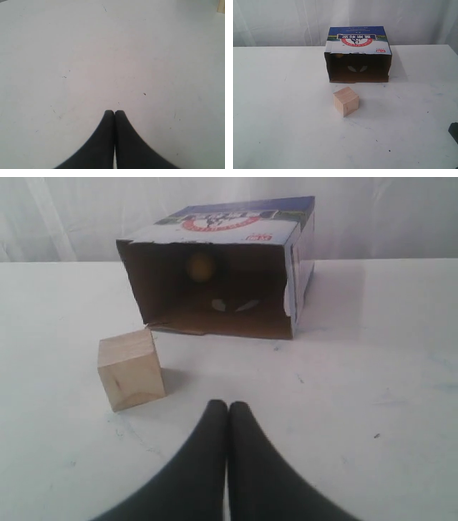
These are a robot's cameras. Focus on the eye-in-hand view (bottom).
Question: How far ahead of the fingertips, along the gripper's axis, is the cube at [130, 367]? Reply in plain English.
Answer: Still 24.4 cm.

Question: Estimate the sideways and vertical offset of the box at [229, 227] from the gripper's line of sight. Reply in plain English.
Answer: You'd go 0.7 cm to the right and 3.9 cm up.

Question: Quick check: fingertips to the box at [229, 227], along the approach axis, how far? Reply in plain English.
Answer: It's 40.8 cm.

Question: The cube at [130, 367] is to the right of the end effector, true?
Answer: No

